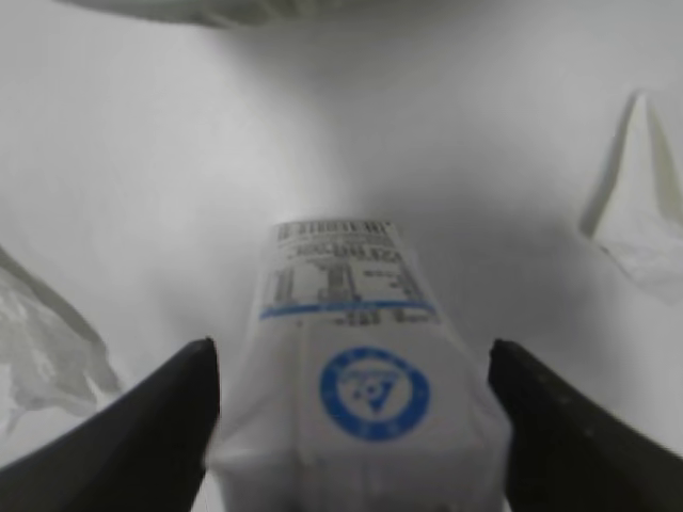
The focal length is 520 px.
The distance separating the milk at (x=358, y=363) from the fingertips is 0.049 meters.
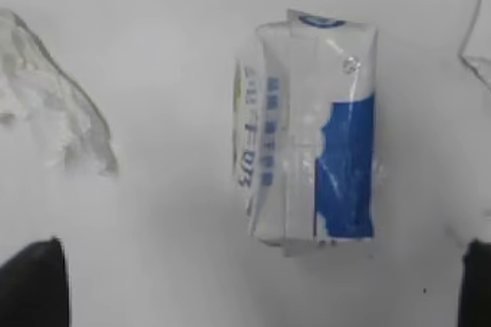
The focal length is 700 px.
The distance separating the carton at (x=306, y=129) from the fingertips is 0.093 meters.
